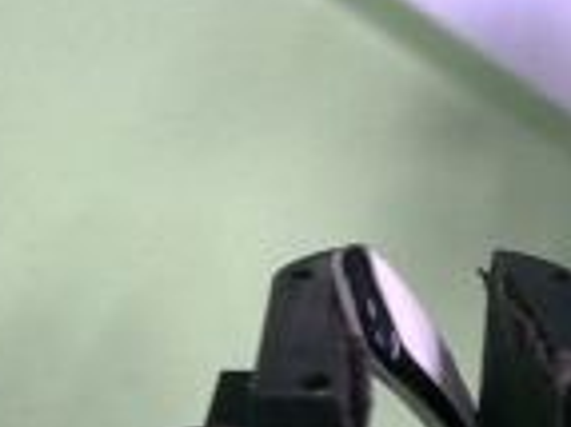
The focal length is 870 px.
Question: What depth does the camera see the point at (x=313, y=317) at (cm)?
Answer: I'd say 9 centimeters.

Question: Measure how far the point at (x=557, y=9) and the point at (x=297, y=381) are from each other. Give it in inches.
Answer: It comes to 12 inches.

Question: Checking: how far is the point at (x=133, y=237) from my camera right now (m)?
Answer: About 0.19 meters from the camera.

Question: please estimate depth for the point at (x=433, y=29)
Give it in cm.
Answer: Close to 28 centimeters.

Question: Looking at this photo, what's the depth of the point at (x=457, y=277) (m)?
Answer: About 0.23 meters from the camera.

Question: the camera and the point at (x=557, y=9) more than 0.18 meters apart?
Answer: Yes.

